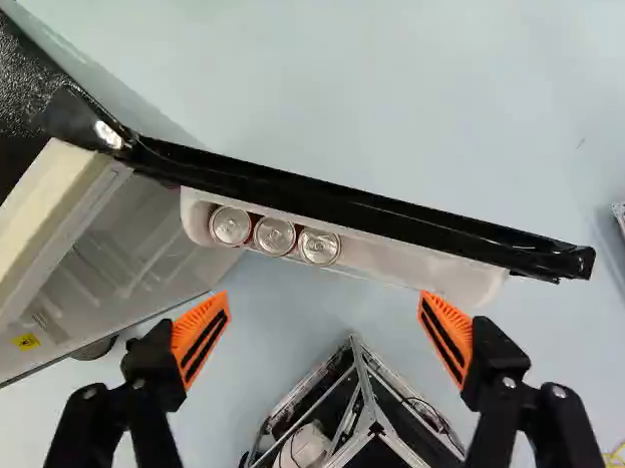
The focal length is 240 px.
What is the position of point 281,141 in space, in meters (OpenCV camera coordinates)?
(-0.132, -0.391, 1.043)

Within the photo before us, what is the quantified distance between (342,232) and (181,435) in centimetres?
133.1

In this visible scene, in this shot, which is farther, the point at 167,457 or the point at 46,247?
the point at 46,247

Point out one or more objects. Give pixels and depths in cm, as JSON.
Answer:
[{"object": "hinge", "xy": [81, 121], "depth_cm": 22.9}]

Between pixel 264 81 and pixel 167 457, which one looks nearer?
pixel 167 457

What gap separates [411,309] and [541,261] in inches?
33.16

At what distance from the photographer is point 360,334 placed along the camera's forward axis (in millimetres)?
990

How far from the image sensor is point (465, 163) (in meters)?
1.000

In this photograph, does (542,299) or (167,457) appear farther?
(542,299)

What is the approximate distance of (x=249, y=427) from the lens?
1.016 m

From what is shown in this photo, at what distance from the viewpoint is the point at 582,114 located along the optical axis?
38.58 inches

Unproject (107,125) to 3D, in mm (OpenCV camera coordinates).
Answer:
(-192, -102, 233)

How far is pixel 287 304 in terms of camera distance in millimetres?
1017

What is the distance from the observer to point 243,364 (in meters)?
1.021

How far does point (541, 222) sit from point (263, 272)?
1.204 meters

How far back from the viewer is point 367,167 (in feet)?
3.323

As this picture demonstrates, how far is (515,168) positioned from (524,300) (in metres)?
0.560

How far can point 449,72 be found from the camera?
101.4 cm
